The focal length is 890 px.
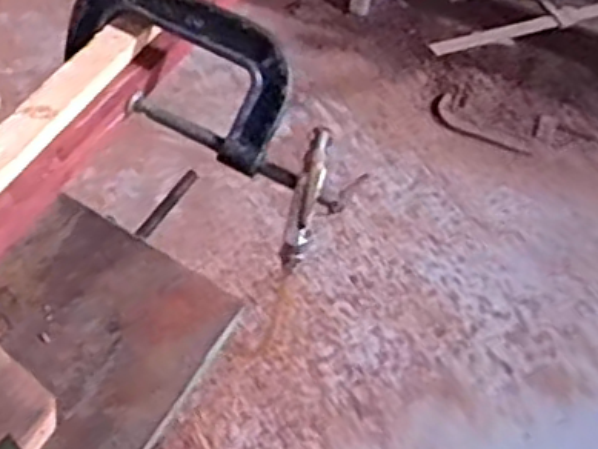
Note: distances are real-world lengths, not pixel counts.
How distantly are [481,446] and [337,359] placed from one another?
25.7 cm

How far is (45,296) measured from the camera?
0.637m

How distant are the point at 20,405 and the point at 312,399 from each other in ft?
3.480

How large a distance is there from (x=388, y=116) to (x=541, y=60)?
37.2cm

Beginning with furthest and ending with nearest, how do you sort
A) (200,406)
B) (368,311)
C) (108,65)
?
(368,311), (200,406), (108,65)

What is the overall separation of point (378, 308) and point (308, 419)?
0.256 metres

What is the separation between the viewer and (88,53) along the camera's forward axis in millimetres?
676

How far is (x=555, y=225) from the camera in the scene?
6.071ft

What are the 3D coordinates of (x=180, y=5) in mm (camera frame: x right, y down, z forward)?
(-93, -172, 680)

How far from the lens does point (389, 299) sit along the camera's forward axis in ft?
5.571

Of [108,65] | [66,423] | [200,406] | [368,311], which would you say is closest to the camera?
[66,423]

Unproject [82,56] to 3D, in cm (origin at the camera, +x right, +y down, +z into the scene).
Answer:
(-17.1, -13.2, 67.5)

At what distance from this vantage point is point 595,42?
2.025m

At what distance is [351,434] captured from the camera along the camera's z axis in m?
1.548

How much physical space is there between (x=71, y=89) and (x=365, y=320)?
1.085 metres

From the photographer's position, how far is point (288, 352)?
1.598m

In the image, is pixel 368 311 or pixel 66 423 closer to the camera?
pixel 66 423

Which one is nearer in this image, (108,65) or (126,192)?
(108,65)

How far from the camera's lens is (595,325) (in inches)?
68.75

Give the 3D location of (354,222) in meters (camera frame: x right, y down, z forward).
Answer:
(0.094, -0.008, 1.774)

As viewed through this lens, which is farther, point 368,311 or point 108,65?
point 368,311

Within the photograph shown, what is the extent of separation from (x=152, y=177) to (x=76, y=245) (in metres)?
1.084

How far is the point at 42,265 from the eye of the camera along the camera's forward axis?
0.651 m
